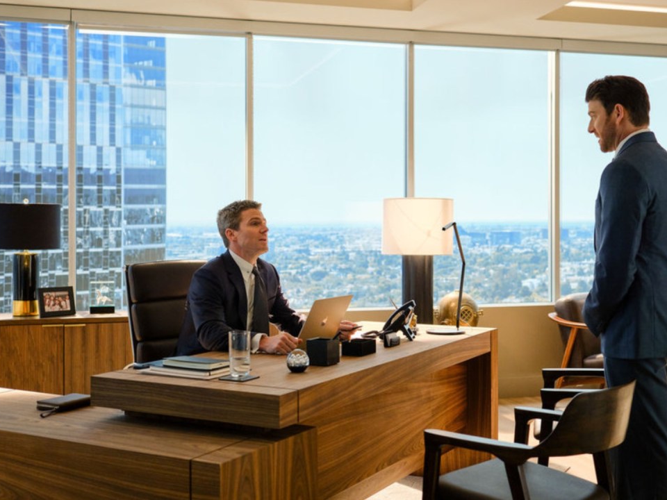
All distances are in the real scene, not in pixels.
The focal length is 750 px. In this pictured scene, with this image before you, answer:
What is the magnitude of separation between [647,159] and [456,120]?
3.49 meters

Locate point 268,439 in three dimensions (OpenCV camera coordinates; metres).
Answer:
(-0.19, 0.56, 2.22)

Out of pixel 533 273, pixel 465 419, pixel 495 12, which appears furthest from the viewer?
pixel 533 273

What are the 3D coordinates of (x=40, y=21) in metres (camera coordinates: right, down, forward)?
(-2.02, -1.58, 5.26)

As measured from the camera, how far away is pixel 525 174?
6077mm

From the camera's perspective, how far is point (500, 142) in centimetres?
603

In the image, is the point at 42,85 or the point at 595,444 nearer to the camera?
the point at 595,444

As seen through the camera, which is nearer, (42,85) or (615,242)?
(615,242)

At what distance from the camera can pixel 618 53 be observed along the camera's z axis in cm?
613

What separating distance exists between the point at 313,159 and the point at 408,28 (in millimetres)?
1245

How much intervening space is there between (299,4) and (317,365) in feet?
10.5

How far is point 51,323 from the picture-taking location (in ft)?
15.1

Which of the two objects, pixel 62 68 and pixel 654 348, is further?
pixel 62 68

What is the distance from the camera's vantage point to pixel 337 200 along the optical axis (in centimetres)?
578

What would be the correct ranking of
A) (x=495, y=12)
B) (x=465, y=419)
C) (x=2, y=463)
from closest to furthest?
(x=2, y=463) → (x=465, y=419) → (x=495, y=12)

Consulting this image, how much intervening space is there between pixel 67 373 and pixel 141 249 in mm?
1155

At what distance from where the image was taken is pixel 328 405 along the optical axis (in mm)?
2405

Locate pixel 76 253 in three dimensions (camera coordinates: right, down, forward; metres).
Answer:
(-1.81, 0.02, 5.37)

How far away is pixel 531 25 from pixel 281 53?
6.17ft

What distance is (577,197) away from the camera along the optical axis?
6165 millimetres

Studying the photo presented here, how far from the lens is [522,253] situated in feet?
20.0

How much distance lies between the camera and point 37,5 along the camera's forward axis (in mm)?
5202

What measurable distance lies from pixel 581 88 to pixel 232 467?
5100mm
